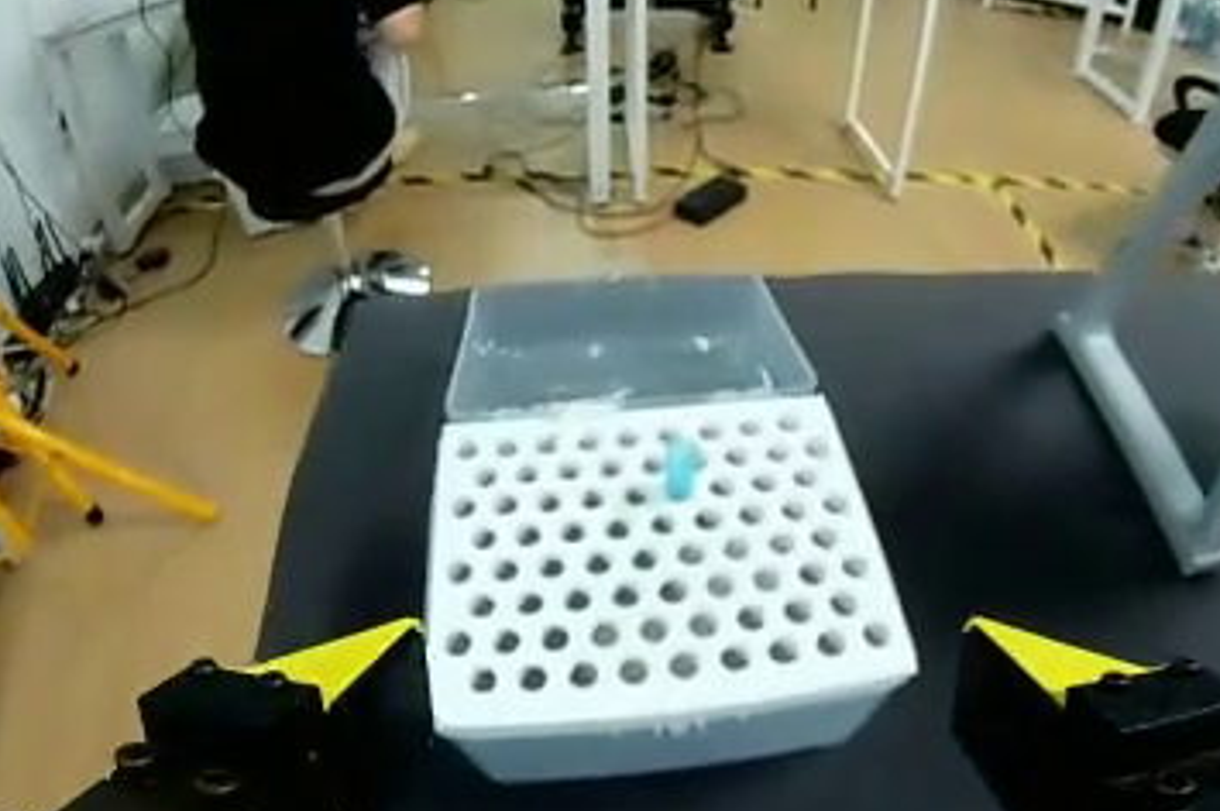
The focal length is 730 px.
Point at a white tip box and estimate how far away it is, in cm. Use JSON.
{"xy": [658, 572], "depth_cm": 19.6}
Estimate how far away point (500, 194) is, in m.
1.912
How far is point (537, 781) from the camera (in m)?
0.205
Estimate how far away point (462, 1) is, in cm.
332.2
